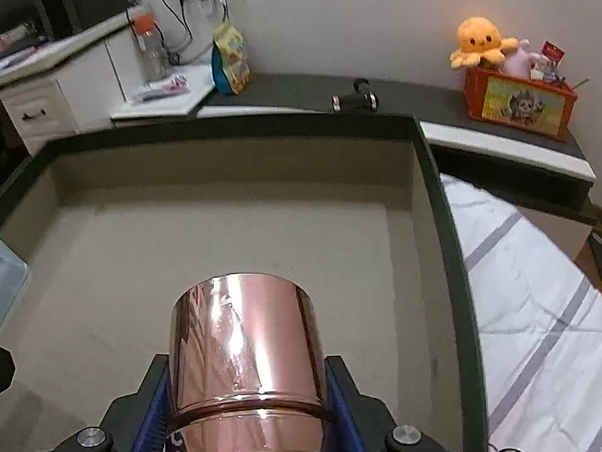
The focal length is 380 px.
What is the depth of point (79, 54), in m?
0.92
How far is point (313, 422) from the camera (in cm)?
8.8
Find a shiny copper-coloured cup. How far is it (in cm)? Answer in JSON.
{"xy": [247, 394], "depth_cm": 8.8}
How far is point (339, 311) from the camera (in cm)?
18.7
